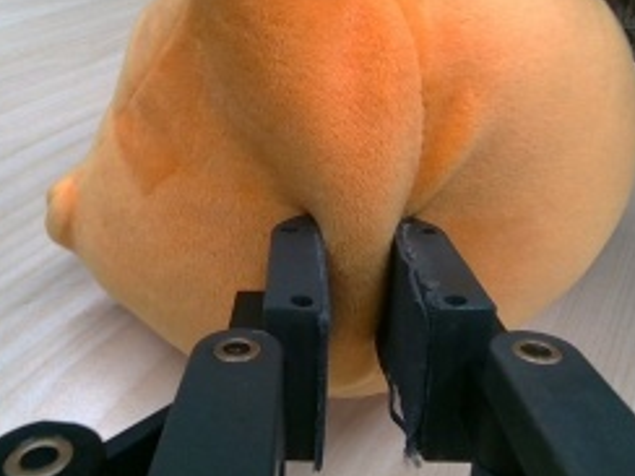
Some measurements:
[request] Estimate the camera's range to the spot at pixel column 376, row 474. (Unit: inches) Use a full sentence.
[reply] Along the camera's viewing axis, the spot at pixel column 376, row 474 is 5.3 inches out.
[request] Say whether the spot at pixel column 545, row 321 sits closer to the lens than the spot at pixel column 594, row 391 does. (Y/N)
[reply] N
[request] Which is nearer to us in this shot, the spot at pixel column 464, row 378 or the spot at pixel column 139, row 222? Use a full sentence.
[reply] Of the spot at pixel column 464, row 378 and the spot at pixel column 139, row 222, the one in front from the camera's view is the spot at pixel column 464, row 378.
[request] between the spot at pixel column 612, row 58 and the spot at pixel column 160, row 349 which is further from camera
Use a full sentence.
[reply] Of the spot at pixel column 612, row 58 and the spot at pixel column 160, row 349, the camera is farther from the spot at pixel column 160, row 349.
[request] Estimate the distance that separates the spot at pixel column 160, row 349 and the spot at pixel column 464, row 378. (Unit: inches) Use a full sentence.
[reply] The distance from the spot at pixel column 160, row 349 to the spot at pixel column 464, row 378 is 4.0 inches.
